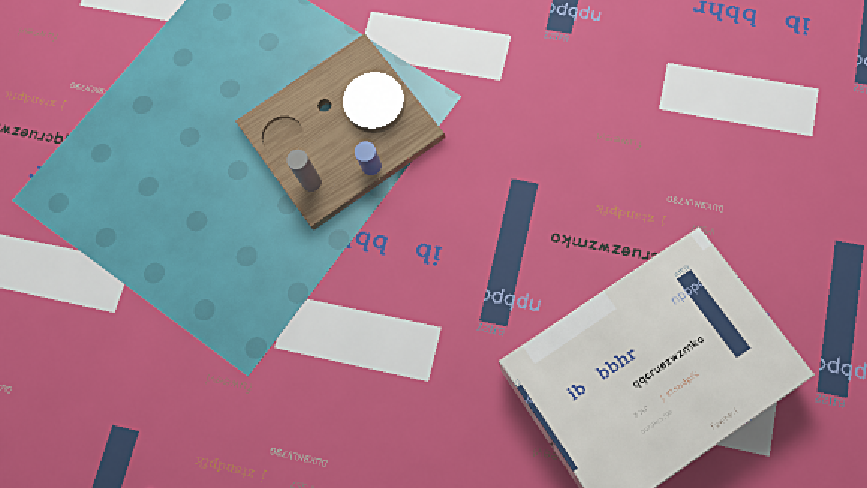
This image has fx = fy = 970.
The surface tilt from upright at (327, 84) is 90 degrees.
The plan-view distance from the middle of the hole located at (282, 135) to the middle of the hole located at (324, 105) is 1.8 inches.
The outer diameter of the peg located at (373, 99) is 2.1 inches.
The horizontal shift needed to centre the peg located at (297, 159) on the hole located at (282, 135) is 2.1 inches.
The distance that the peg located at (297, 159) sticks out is 2.2 inches.
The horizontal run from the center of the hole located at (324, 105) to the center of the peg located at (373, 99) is 1.8 inches.
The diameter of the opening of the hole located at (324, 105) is 0.5 inches.
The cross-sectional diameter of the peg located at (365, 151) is 0.7 inches.
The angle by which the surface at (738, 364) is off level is 0 degrees.
